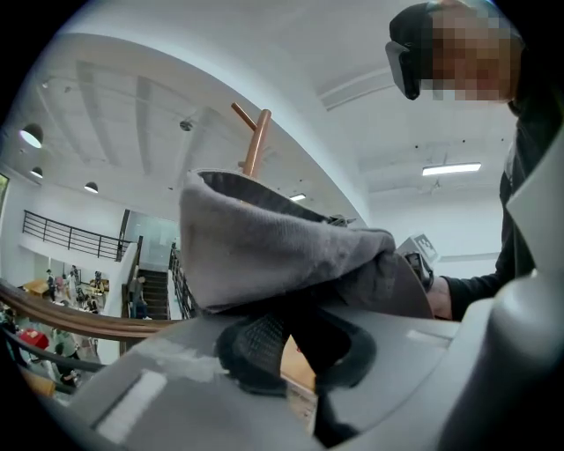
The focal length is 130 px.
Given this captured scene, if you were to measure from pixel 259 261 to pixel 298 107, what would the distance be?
1438mm

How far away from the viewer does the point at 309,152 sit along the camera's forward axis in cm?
101.4

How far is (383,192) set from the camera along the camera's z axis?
271.3 cm

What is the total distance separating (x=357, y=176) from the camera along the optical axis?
203.2 cm

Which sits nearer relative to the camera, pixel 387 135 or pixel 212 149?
pixel 387 135

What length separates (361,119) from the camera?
1392mm

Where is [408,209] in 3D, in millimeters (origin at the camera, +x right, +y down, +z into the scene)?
(2771, -421, 2329)

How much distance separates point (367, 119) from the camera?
1373 millimetres

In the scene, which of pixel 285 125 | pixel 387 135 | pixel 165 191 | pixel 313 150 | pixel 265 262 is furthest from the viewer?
pixel 165 191

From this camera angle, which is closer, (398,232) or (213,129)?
(213,129)

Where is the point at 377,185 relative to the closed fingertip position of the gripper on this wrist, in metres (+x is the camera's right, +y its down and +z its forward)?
(2.107, -1.021, 2.481)

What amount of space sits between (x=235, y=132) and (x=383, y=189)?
3318mm

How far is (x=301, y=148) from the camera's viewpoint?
940mm

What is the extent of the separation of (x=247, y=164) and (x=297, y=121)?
1.015 metres

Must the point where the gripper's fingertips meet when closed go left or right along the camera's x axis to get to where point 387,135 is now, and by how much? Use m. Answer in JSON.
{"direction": "right", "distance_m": 1.580}

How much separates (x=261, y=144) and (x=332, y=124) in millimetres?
1787

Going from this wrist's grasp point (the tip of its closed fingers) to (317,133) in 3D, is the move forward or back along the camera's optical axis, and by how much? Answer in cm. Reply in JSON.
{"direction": "forward", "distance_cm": 105.3}

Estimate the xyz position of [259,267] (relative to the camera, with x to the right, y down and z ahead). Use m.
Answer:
(-0.013, 0.021, 0.069)

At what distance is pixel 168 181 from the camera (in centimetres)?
283.6

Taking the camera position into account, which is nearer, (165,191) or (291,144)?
(291,144)

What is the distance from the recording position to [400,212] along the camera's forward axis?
2.424 meters

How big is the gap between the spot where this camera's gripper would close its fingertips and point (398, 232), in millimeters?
3379

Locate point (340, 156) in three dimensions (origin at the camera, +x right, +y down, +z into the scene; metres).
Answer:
(0.732, -0.933, 1.537)

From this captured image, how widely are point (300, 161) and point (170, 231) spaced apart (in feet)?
14.573

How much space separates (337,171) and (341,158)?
1.128 feet

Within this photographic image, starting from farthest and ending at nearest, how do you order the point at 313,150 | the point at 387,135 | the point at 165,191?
the point at 165,191 → the point at 387,135 → the point at 313,150

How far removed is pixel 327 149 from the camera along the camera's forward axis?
1.280m
